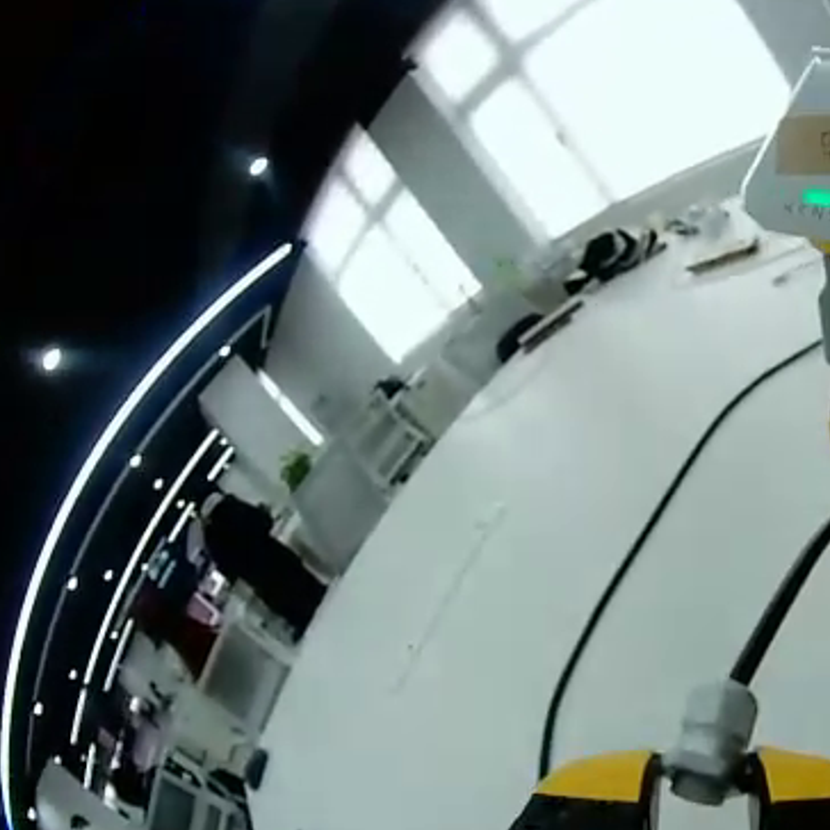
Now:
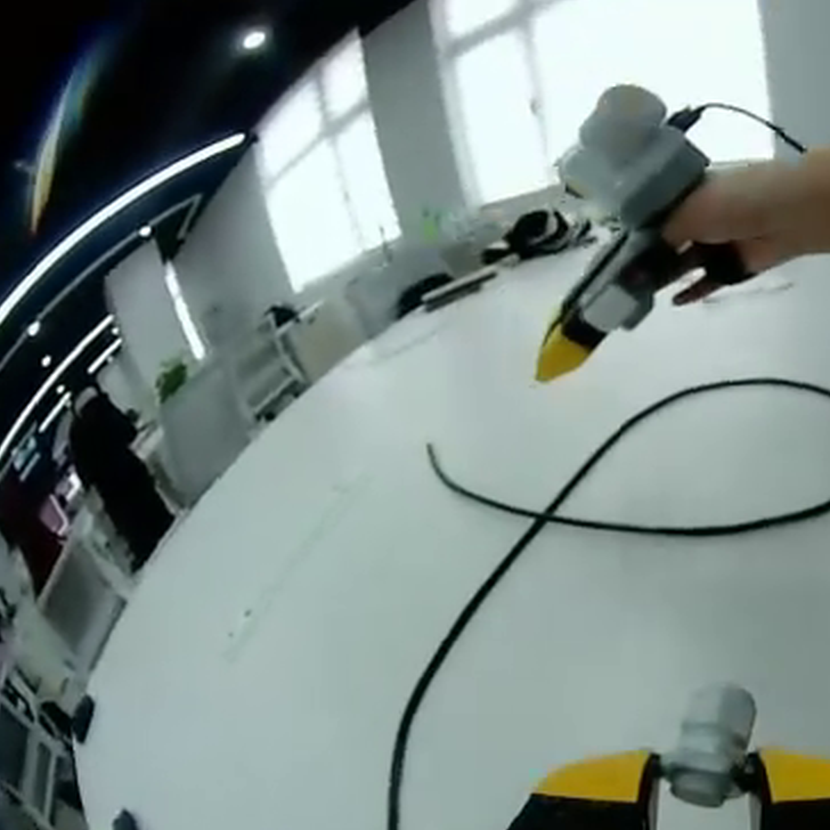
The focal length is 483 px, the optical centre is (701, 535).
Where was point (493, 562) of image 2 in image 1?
[614, 566]
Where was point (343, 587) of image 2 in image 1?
[493, 605]
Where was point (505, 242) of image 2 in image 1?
[581, 271]
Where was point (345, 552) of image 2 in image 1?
[492, 577]
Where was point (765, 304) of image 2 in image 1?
hidden
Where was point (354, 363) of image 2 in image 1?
[472, 412]
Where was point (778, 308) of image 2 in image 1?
out of view
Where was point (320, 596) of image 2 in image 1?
[474, 617]
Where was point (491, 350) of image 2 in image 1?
[593, 373]
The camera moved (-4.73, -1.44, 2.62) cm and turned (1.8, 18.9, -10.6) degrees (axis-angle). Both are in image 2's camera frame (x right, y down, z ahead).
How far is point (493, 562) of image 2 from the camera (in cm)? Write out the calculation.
Same point in image 1: (614, 566)
Lens distortion: too large to triangulate
Depth by eye: about 35.1 cm
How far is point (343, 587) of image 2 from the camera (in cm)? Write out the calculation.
Same point in image 1: (493, 605)
Lens distortion: too large to triangulate
Depth by eye: about 35.1 cm
